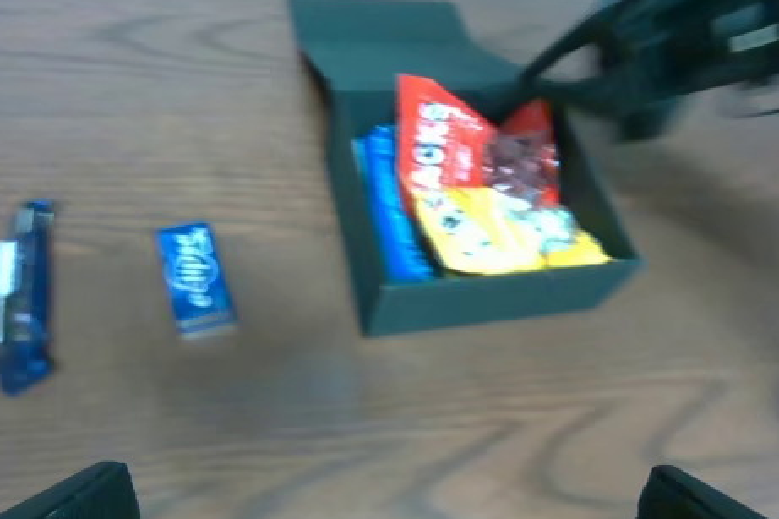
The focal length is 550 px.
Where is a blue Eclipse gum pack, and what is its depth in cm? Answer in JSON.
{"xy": [196, 284], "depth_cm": 38.6}
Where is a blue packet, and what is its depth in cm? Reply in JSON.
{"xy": [409, 267], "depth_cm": 39.0}
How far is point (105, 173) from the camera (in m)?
0.445
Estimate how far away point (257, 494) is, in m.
0.349
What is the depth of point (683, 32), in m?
0.272
